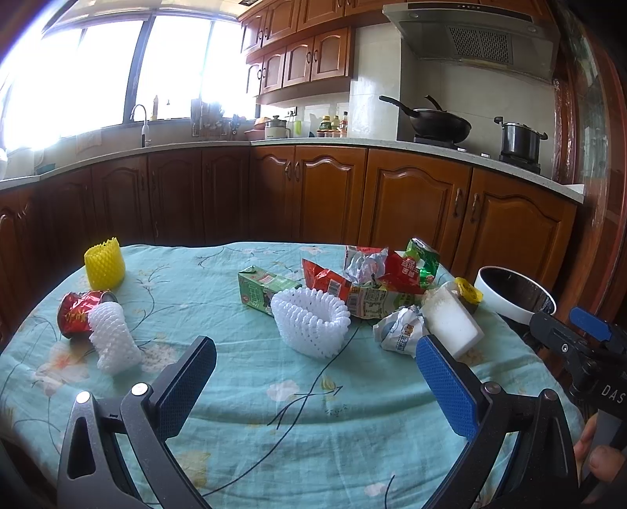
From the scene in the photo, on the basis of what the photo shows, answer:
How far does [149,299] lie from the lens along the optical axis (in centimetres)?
35.5

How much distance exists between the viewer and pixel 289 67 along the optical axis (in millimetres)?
1337

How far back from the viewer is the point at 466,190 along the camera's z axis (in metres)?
0.76

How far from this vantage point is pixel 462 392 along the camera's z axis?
0.07 metres

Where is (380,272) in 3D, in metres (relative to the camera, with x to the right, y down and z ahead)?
(0.096, 0.005, 0.356)

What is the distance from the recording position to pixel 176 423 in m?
0.06

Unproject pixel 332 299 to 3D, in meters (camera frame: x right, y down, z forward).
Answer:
(0.020, 0.037, 0.292)

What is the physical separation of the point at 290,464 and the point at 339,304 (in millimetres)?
187

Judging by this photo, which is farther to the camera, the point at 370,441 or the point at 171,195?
the point at 171,195

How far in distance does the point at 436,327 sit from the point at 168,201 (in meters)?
1.49

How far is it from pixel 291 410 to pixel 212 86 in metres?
2.38

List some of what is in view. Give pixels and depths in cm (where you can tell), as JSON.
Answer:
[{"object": "cloth-covered counter", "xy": [243, 392], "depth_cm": 22.8}, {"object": "crushed red can", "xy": [77, 313]}, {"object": "green drink carton", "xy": [261, 292], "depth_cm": 34.4}, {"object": "yellow foam net sleeve", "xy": [104, 264]}, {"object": "white foam fruit net", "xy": [312, 323]}]

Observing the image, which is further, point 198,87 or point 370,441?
point 198,87

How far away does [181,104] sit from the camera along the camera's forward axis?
1383 mm

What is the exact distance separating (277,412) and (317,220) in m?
1.17

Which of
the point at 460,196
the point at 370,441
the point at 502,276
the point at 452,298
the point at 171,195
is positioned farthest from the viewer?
the point at 171,195

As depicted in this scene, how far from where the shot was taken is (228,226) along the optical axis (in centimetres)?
160.1

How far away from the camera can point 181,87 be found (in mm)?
1324
